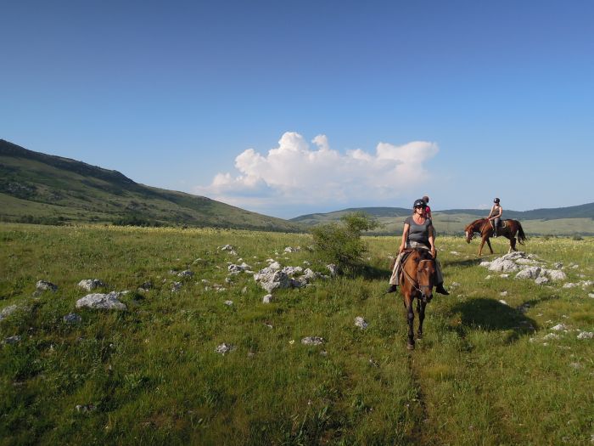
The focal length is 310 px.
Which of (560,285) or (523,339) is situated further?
(560,285)

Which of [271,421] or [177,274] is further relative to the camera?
[177,274]

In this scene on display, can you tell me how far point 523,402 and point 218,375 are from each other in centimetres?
726

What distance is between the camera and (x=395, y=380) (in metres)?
8.02

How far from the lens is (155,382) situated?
24.5ft

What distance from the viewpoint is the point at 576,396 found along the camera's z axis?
23.5 ft

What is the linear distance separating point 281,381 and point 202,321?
4.28 m

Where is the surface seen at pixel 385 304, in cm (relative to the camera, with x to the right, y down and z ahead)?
(381, 350, 1337)

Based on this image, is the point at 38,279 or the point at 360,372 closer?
the point at 360,372

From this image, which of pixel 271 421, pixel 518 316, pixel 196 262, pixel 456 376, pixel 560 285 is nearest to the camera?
pixel 271 421

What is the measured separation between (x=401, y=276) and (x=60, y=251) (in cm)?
2065

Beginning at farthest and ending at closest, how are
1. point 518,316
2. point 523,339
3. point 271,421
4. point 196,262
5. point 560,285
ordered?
point 196,262 > point 560,285 > point 518,316 > point 523,339 > point 271,421

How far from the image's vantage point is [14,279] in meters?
13.2

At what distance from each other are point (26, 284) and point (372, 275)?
643 inches

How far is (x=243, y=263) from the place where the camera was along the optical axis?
17906mm

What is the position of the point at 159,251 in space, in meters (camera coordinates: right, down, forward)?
(-9.83, 2.06, 22.20)

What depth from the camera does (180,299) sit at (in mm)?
12531

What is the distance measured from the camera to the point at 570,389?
291 inches

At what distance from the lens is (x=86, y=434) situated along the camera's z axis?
5824 mm

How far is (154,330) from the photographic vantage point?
9992mm

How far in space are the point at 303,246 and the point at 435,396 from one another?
48.6 feet

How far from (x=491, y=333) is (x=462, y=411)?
462 cm

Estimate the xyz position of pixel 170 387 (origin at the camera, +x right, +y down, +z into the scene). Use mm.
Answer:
(-2934, 3807, 7203)
